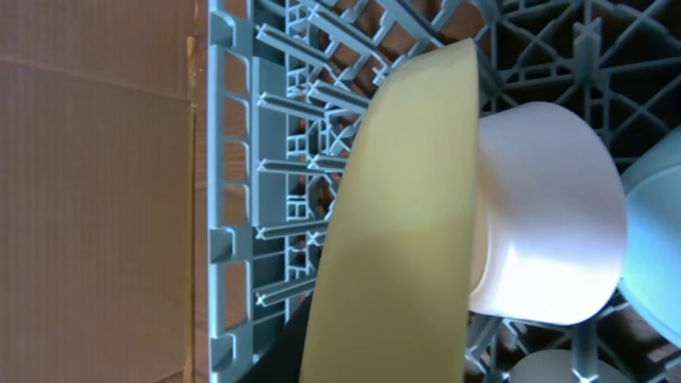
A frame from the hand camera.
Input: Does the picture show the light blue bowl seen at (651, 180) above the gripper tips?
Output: Yes
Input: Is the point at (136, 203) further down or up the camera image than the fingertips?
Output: Up
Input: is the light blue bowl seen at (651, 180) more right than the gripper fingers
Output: Yes
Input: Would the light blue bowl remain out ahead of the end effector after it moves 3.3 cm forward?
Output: Yes
